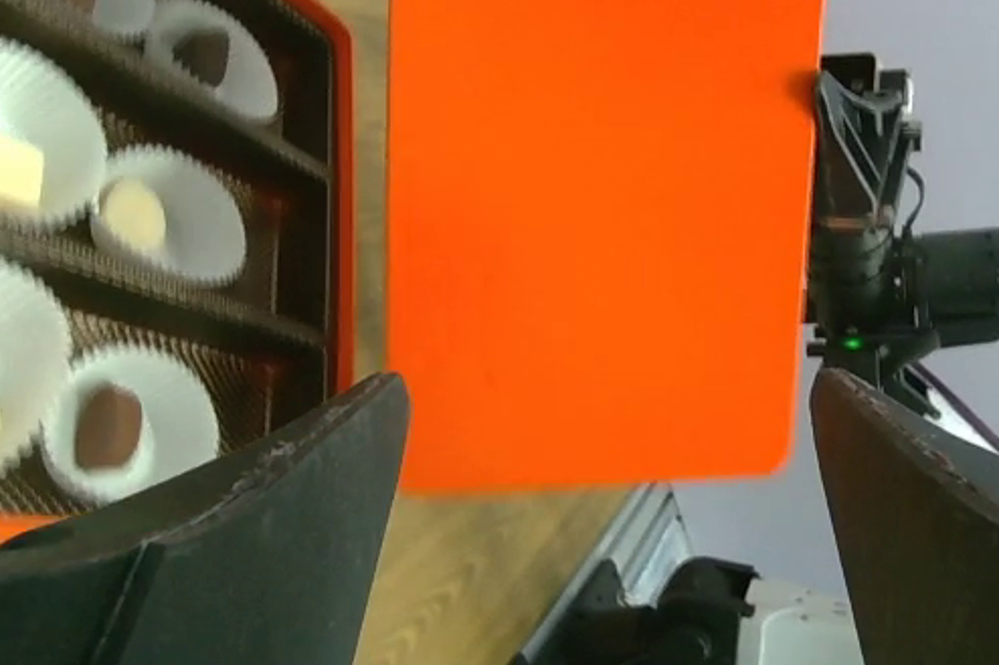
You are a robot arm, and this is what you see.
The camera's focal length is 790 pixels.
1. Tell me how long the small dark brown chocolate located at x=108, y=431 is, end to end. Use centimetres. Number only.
3.4
